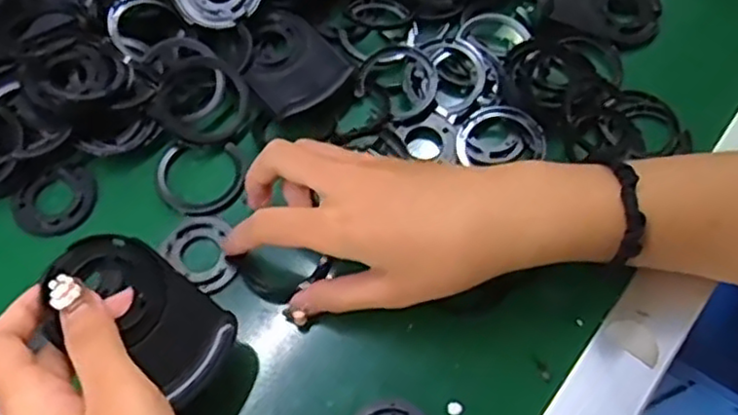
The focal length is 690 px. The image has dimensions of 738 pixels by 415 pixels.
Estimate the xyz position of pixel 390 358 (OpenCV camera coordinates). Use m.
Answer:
(0.012, 0.079, 0.364)

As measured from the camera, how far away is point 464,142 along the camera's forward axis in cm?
40.8

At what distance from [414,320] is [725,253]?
0.543ft

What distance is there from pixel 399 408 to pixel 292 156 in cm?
13.7

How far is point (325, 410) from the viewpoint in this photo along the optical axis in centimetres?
35.0

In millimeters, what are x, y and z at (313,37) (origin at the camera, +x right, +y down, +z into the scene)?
(-34, -107, 436)

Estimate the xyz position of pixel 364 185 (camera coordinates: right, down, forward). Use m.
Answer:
(-0.001, -0.010, 0.328)

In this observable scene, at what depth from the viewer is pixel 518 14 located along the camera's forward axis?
46.0 cm

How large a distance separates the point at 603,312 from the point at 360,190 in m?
0.155

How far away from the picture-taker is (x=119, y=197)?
1.352 feet

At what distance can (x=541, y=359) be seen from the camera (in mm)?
361

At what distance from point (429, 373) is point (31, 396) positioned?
0.184m

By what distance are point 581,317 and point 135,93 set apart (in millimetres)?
282

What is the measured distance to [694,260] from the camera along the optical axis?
0.354 meters

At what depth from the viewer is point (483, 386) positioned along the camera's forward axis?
0.355 metres

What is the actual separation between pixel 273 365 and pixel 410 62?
20.1cm

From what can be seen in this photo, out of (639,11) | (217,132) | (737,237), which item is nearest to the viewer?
(737,237)

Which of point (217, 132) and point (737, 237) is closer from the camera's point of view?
point (737, 237)

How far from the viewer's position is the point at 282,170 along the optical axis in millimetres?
346

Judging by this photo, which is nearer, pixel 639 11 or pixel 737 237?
pixel 737 237

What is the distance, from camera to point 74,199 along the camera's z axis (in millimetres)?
401

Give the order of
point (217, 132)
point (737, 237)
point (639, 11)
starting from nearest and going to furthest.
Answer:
point (737, 237)
point (217, 132)
point (639, 11)
